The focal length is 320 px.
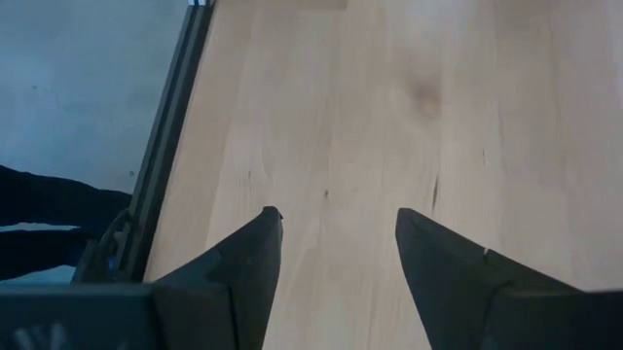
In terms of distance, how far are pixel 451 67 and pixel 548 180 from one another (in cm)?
12.2

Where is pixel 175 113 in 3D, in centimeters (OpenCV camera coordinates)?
(-12.5, -5.7, 29.3)

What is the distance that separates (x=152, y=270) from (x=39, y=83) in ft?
5.234

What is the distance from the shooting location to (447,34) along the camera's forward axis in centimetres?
29.0

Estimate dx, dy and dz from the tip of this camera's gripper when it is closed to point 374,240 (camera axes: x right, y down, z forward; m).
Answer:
(0.039, 0.033, 0.137)

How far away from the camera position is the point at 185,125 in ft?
0.968

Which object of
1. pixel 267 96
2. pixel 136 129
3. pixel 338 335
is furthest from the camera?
pixel 136 129

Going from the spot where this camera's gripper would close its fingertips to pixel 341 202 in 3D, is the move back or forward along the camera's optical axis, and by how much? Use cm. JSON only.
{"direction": "forward", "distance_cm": 14.9}

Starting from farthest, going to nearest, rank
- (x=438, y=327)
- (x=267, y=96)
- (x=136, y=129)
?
(x=136, y=129) → (x=267, y=96) → (x=438, y=327)

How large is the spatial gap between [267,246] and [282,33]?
276 mm

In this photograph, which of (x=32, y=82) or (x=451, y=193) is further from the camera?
(x=32, y=82)

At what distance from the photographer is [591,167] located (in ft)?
0.797

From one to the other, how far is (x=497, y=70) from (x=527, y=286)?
27.0cm

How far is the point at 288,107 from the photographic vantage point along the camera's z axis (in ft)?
0.943

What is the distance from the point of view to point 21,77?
4.547ft

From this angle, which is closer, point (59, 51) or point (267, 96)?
point (267, 96)

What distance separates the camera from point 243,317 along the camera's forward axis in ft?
0.220

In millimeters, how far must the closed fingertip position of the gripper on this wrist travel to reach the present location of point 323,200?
151

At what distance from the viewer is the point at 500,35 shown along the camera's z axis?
28.3 cm

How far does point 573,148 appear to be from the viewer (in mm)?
249

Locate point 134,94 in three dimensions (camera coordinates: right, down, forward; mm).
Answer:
(-718, -324, 1288)

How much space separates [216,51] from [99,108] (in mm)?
1253

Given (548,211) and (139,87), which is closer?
(548,211)

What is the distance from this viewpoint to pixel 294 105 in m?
0.287

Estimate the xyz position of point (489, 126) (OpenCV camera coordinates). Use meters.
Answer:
(0.148, -0.039, 0.261)

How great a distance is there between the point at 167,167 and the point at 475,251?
26.9 centimetres

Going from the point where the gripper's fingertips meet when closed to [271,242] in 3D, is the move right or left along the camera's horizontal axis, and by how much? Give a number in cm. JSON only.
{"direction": "left", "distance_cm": 2.2}
